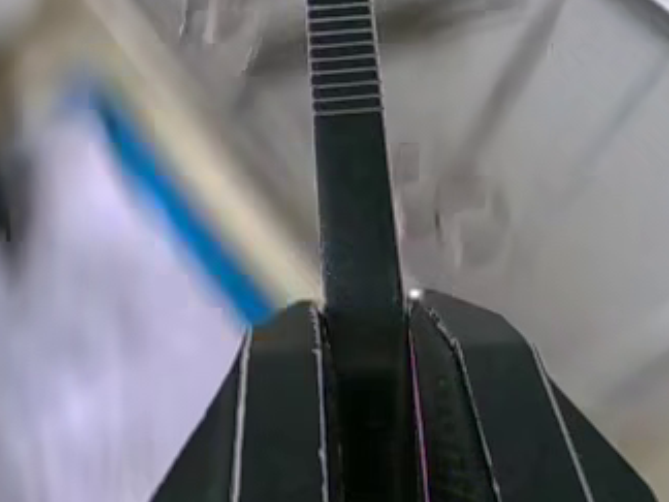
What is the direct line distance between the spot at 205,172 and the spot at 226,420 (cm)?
20.9cm
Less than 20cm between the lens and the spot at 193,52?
Nope
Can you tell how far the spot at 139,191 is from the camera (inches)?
10.5in
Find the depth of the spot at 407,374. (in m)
0.089m
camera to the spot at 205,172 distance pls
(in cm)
27.2cm
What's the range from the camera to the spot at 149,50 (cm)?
29.9cm
